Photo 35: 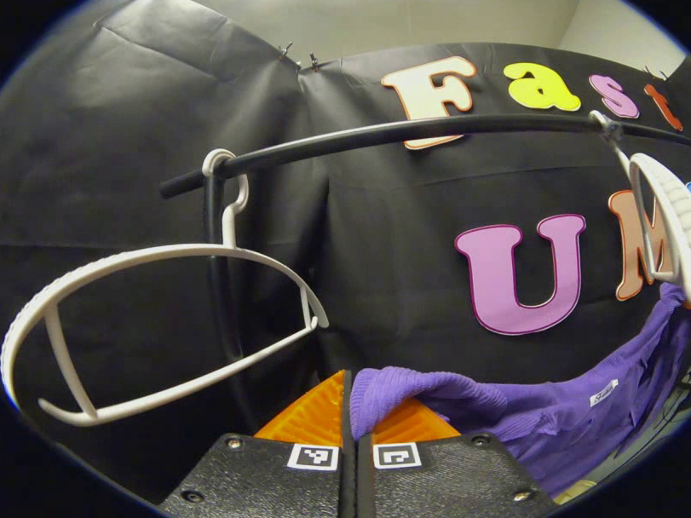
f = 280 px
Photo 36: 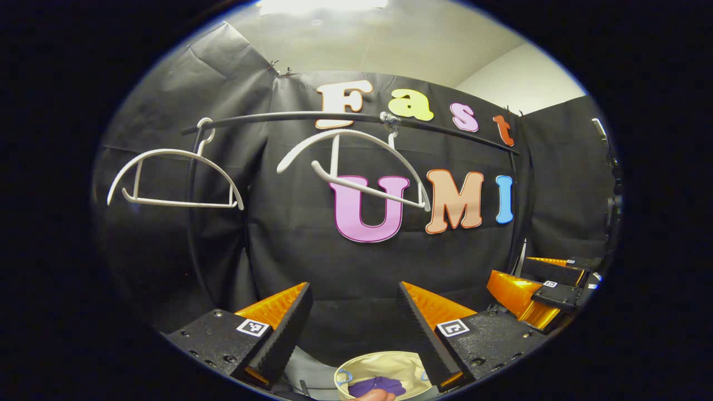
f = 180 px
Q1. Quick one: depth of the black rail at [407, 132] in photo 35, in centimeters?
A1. 16.2

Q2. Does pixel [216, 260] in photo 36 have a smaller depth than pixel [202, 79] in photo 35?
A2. no

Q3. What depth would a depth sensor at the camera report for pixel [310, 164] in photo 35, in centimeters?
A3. 54.8

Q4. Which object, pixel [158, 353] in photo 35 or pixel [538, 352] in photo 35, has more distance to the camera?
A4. pixel [538, 352] in photo 35

